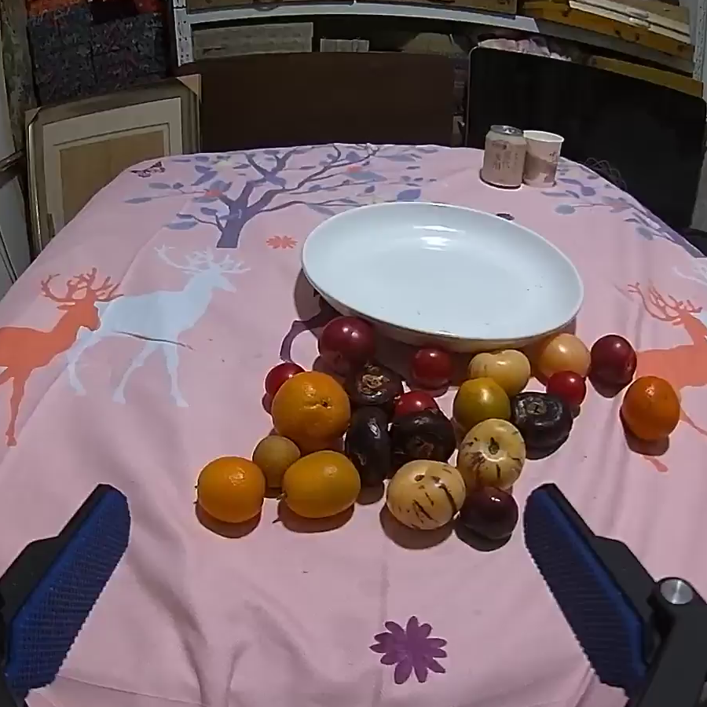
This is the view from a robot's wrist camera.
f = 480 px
From the image, the width of the larger orange at column 308, row 407 is estimated at 43mm.
Of the small orange at column 653, row 407 and the white plate, the one with the larger depth is the white plate.
